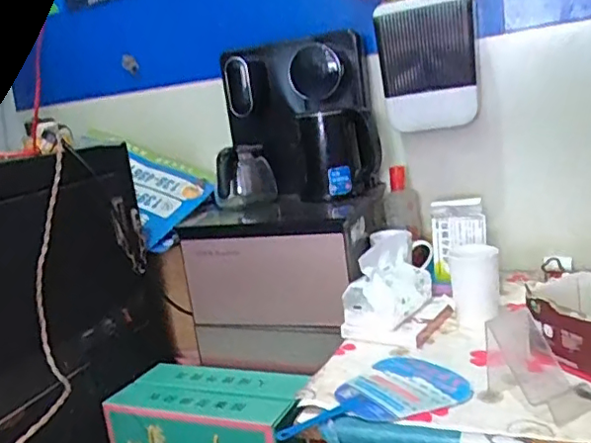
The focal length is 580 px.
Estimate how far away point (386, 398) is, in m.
0.760
